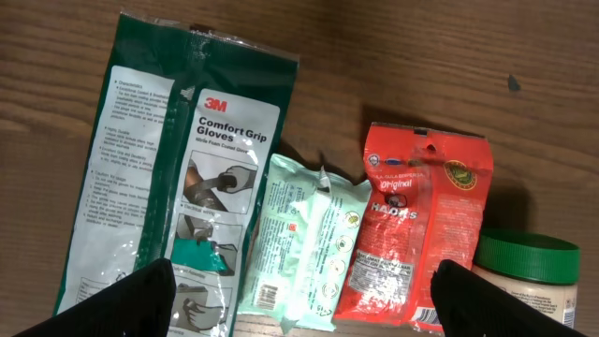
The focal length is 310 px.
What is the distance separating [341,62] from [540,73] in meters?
0.18

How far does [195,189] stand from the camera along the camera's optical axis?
0.726ft

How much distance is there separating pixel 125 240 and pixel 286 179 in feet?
0.42

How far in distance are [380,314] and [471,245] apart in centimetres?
8.7

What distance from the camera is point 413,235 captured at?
8.77 inches

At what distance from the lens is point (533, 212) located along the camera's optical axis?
269 millimetres

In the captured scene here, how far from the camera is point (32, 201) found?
22.8 cm

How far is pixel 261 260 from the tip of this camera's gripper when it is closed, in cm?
13.8

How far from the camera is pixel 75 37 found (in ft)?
0.74

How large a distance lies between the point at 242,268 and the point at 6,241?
0.18 metres

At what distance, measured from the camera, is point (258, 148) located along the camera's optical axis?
231 mm

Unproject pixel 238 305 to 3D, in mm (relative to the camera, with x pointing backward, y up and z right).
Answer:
(-232, -105, -49)

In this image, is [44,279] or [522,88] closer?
[44,279]

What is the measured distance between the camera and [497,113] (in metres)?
0.26

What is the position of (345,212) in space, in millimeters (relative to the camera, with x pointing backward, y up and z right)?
(-225, -32, 32)

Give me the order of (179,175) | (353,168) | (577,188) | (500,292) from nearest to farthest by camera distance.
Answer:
1. (500,292)
2. (179,175)
3. (353,168)
4. (577,188)

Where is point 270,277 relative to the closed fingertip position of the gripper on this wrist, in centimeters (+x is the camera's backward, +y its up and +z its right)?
(-13.1, -4.7, -2.3)

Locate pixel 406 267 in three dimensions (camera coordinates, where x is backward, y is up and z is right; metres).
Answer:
(-0.224, -0.073, 0.077)

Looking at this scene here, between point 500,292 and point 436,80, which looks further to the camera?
point 436,80

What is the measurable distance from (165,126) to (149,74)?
0.04 metres

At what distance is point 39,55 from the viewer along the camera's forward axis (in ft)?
0.74

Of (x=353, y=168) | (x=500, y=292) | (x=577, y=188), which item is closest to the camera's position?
(x=500, y=292)

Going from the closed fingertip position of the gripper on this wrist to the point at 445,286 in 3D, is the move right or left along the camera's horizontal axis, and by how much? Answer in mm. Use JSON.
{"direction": "right", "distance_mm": 43}

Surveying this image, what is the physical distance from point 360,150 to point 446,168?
6.7 cm

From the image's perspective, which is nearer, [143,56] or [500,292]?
[500,292]

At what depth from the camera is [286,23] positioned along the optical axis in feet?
0.79

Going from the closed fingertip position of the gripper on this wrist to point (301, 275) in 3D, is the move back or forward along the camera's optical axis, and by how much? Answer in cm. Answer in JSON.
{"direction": "forward", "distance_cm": 13.2}
